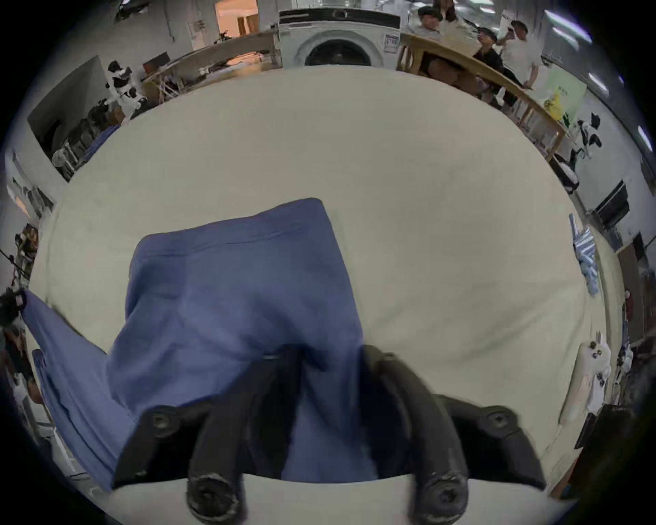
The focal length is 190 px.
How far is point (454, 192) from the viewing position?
15.6 centimetres

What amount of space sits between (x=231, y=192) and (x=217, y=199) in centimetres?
1.4

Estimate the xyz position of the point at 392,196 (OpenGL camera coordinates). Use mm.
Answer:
(53, 55, -149)

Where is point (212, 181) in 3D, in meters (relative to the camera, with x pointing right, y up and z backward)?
(-0.112, 0.078, -0.156)

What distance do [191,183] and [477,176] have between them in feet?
1.042

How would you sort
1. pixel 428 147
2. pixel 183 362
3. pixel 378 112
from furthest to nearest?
pixel 378 112, pixel 428 147, pixel 183 362

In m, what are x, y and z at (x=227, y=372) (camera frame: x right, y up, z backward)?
(-0.055, -0.060, -0.086)

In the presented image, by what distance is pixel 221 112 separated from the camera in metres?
0.234

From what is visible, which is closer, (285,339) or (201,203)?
(285,339)

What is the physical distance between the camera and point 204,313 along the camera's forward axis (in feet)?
0.298

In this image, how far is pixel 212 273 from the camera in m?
0.097

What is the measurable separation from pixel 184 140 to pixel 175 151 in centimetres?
2.9

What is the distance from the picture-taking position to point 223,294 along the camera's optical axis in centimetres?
9.3

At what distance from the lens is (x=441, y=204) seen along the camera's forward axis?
15.0 cm

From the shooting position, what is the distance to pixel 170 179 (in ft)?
0.534

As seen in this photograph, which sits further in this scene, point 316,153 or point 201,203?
point 316,153

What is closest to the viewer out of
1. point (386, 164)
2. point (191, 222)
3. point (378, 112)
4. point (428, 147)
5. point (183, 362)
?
point (183, 362)

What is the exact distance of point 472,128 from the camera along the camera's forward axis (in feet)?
0.773

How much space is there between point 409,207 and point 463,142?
0.199m

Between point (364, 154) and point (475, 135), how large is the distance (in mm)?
255

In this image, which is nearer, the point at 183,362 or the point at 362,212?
the point at 183,362

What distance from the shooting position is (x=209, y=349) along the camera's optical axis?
0.089 meters

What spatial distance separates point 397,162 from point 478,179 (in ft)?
0.354
